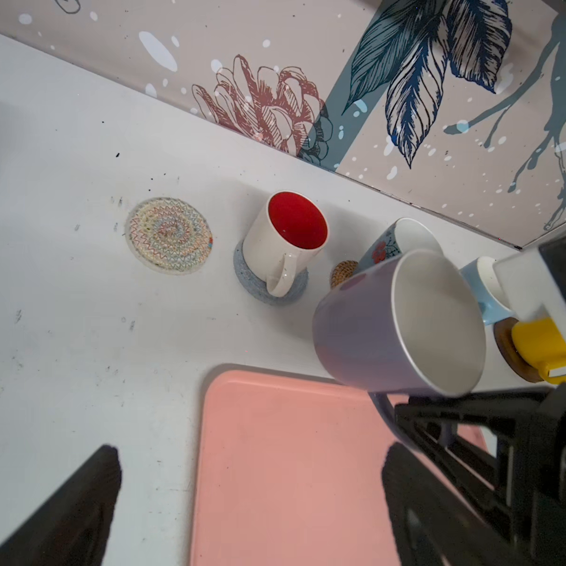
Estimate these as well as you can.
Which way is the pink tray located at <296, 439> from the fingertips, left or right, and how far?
right 0.050 meters
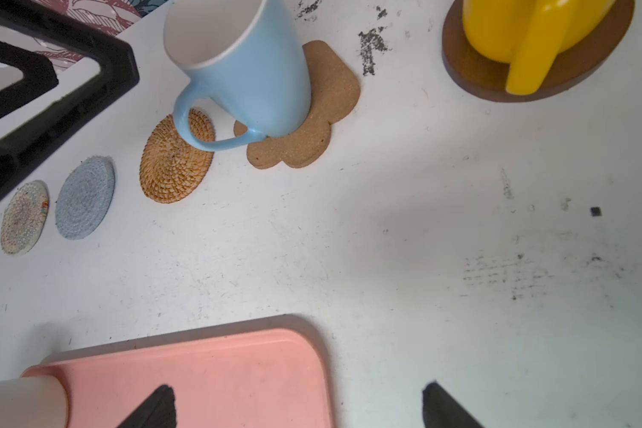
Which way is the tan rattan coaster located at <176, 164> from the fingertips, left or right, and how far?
left 0.138 meters
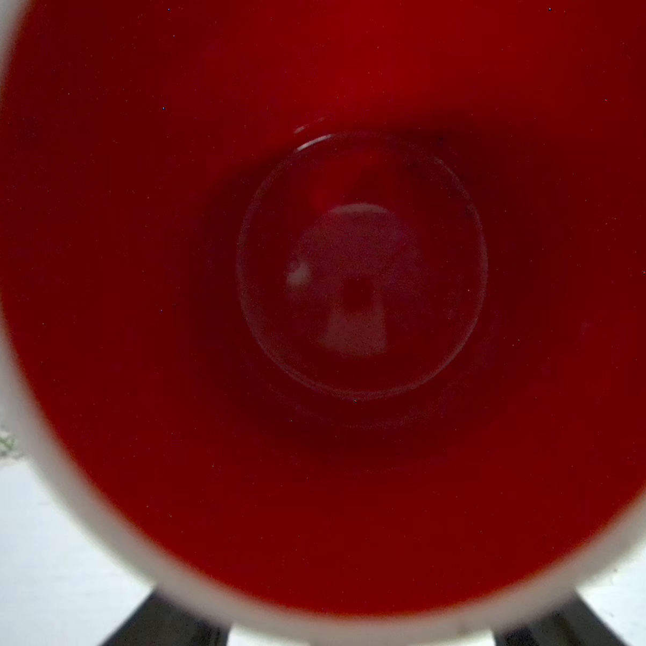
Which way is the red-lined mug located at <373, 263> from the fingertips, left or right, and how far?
right 0.005 meters
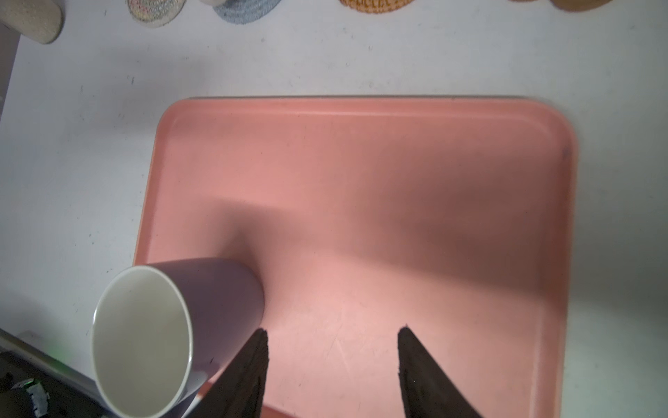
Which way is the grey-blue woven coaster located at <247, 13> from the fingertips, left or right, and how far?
left 0.096 meters
